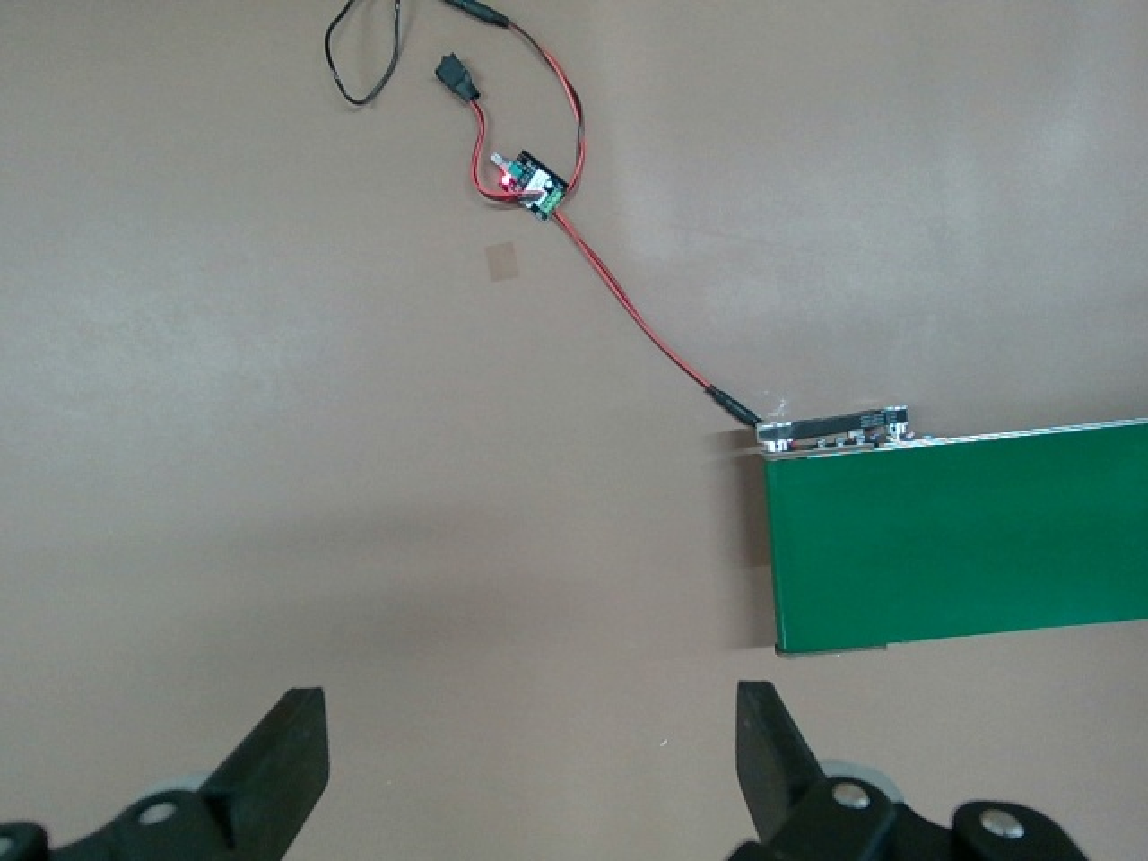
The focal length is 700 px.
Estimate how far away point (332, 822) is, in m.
0.627
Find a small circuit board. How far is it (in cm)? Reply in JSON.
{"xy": [524, 174], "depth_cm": 55.9}
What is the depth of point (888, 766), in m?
0.602
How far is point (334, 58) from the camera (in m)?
0.561
